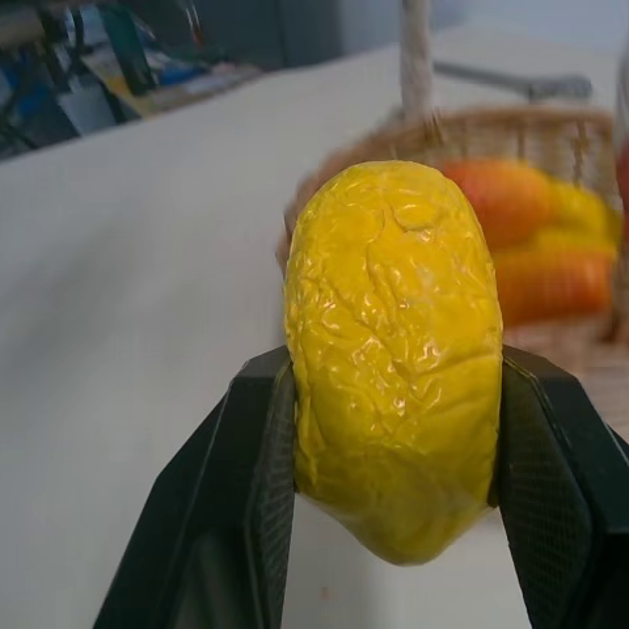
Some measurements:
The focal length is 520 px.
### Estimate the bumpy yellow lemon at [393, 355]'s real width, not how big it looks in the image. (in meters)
0.033 m

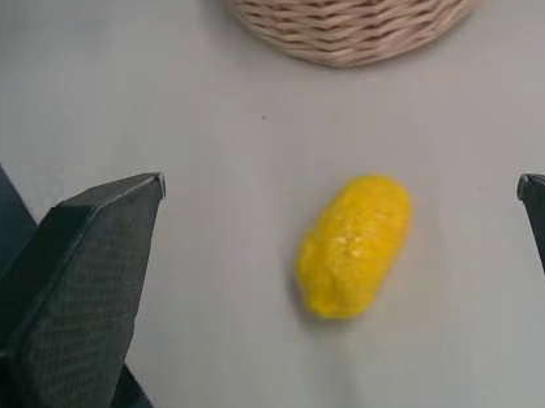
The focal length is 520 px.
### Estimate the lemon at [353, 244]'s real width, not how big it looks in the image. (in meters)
0.041 m

